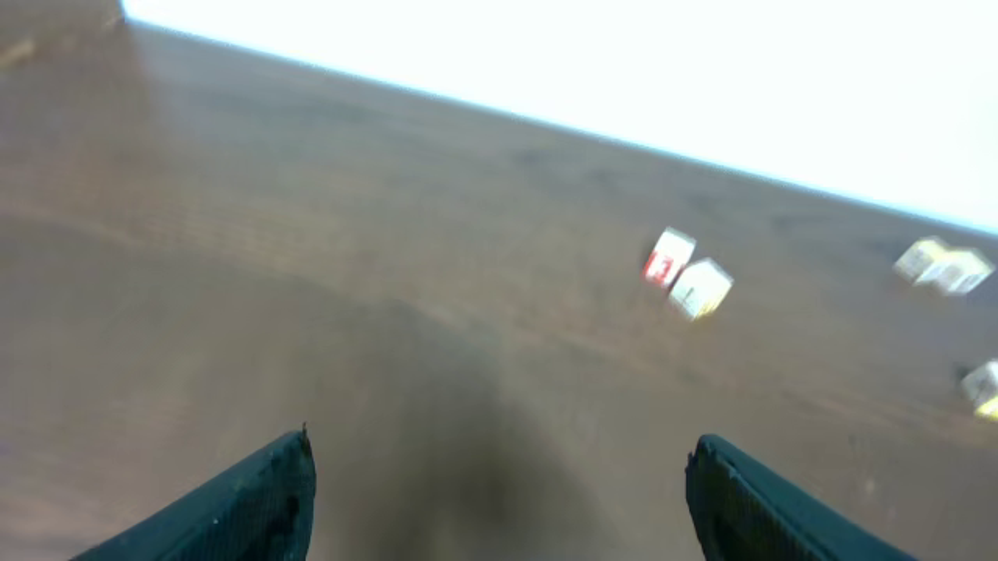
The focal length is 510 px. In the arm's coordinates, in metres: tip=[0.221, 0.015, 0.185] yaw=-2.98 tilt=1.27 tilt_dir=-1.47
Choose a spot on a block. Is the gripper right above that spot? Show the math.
Block: at (702, 287)
Going straight down, the gripper lands: below the image
Offset right in the image ~ 0.196 m
Offset up in the image ~ 0.247 m
Image right, in the arm's axes = (cos(yaw), sin(yaw)) = (cos(-2.98), sin(-2.98)) = (-0.987, -0.161)
Image up, in the arm's axes = (-sin(yaw), cos(yaw)) = (0.161, -0.987)
Move = offset right * image right + offset up * image up = 0.196 * (-0.987, -0.161) + 0.247 * (0.161, -0.987) = (-0.154, -0.275) m
New position = tip + move = (0.221, 0.015) + (-0.154, -0.275) = (0.067, -0.260) m
Length of the move = sqrt((-0.154)**2 + (-0.275)**2) = 0.315 m
Lined up (within 0.02 m)? 0.315 >= 0.02, so no
